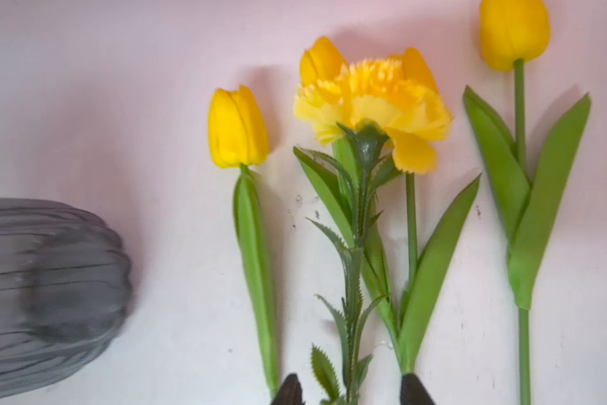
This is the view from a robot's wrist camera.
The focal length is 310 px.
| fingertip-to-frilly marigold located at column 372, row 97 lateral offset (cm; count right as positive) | 0.8 |
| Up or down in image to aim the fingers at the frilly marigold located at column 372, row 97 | up |
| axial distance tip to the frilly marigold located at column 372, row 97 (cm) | 6.9 |
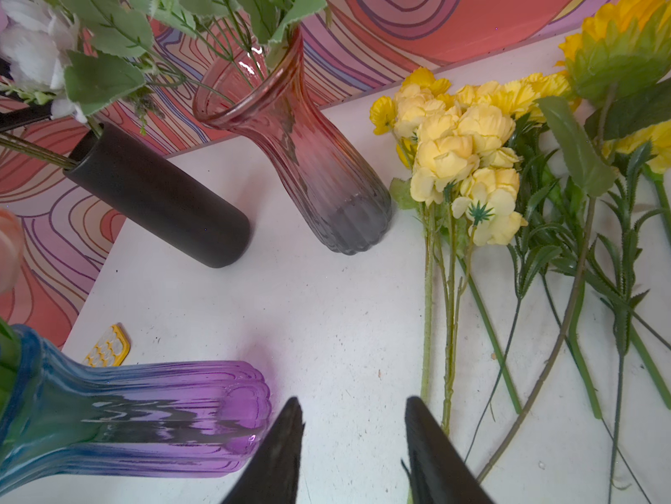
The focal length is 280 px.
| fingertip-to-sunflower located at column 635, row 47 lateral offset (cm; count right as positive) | 21.0 |
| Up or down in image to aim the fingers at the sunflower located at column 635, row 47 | up |
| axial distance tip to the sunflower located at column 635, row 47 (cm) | 19.1 |
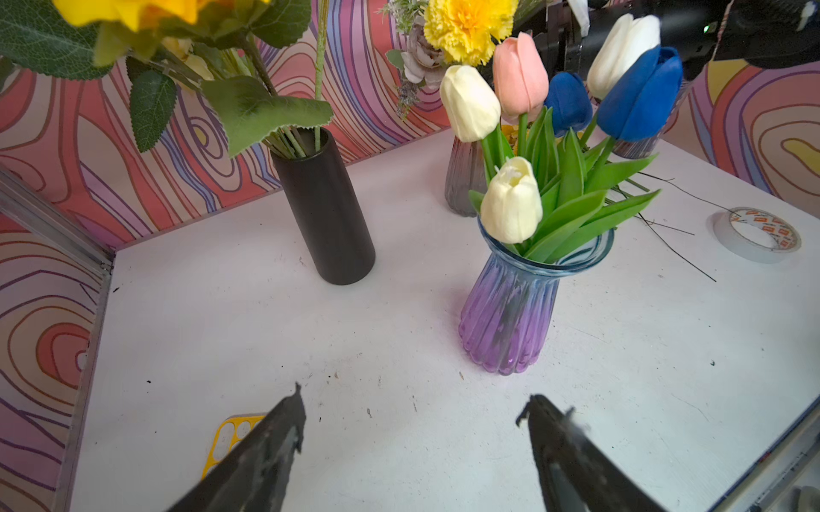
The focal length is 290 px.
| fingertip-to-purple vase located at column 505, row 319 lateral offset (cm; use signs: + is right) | 9.3 |
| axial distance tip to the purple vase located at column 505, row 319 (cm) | 16.3 |
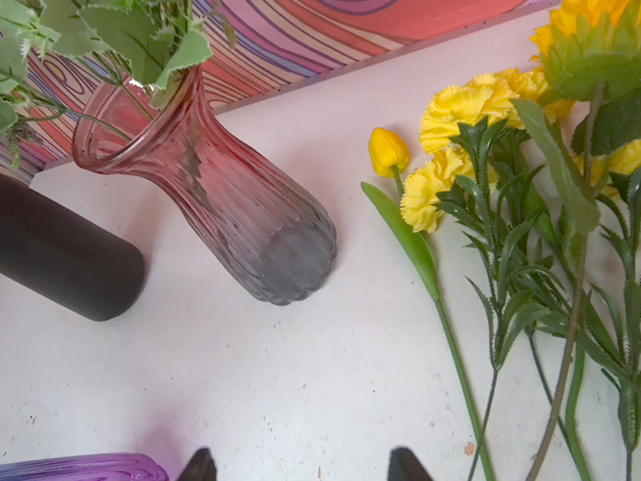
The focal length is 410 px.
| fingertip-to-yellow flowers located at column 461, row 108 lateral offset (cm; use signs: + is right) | 11.4 |
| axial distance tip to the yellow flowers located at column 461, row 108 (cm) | 23.9 |
